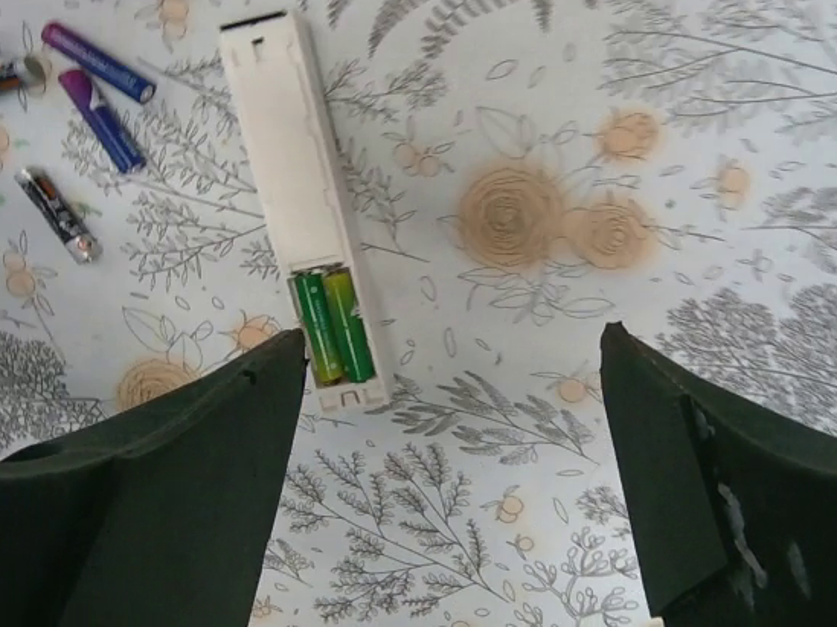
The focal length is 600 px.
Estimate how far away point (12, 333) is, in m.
0.259
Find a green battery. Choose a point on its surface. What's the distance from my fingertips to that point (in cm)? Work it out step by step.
Where the fingertips would meet: at (452, 344), depth: about 14.9 cm
Green battery: at (340, 292), depth: about 22.6 cm
Forward = object depth - fingertip depth = 22.6 - 14.9 = 7.7 cm
Right of the fingertips: about -4.3 cm
Down from the fingertips: about -1.0 cm
Total distance = sqrt(forward^2 + right^2 + down^2) = sqrt(7.7^2 + (-4.3)^2 + (-1.0)^2) = 8.9 cm
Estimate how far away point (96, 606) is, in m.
0.067
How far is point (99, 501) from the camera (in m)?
0.064
